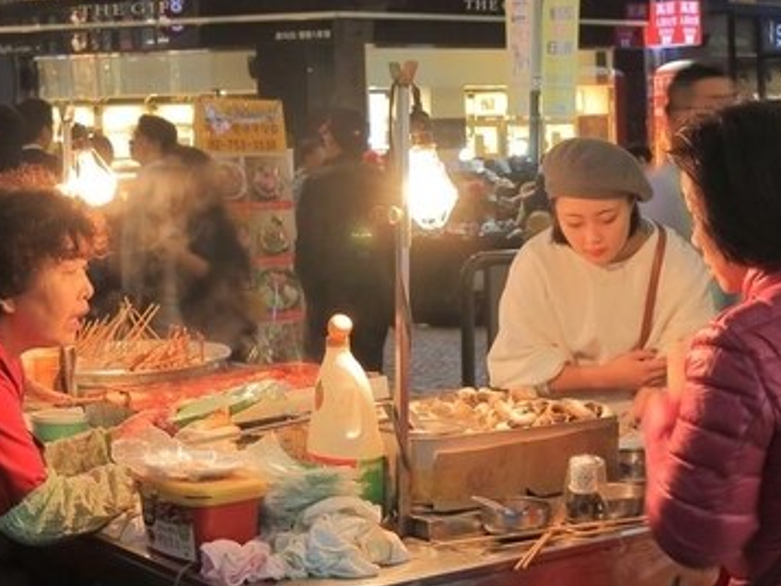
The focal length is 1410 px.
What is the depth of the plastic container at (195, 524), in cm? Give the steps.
Opposite edges: (141, 518), (260, 518)
Physical size ≈ 25.9 cm
Size in the image = 260 − 141 = 119 px
Distance from the camera = focal length × physical size ÷ size in the image = 1410 × 25.9 ÷ 119 = 306.9 cm
